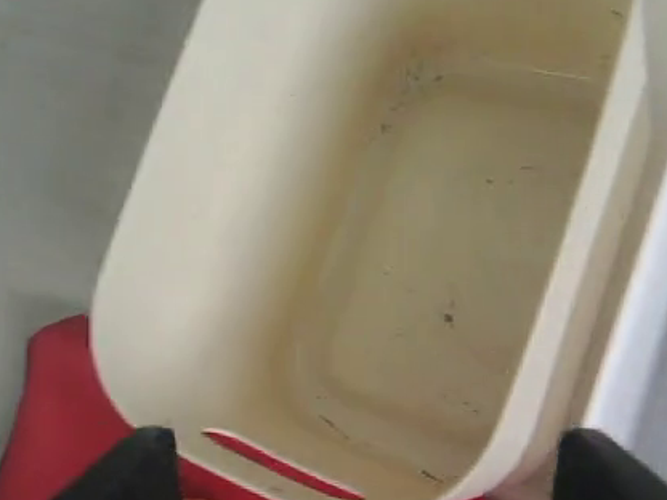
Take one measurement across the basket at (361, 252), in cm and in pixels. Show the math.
Physical span ≈ 19.8 cm
Opposite edges: (157, 122), (610, 257)
Span in the image = √((610 - 157)² + (257 - 122)²) = 473 px
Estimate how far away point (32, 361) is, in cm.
48.1
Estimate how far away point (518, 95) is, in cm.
41.6
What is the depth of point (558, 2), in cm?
38.2
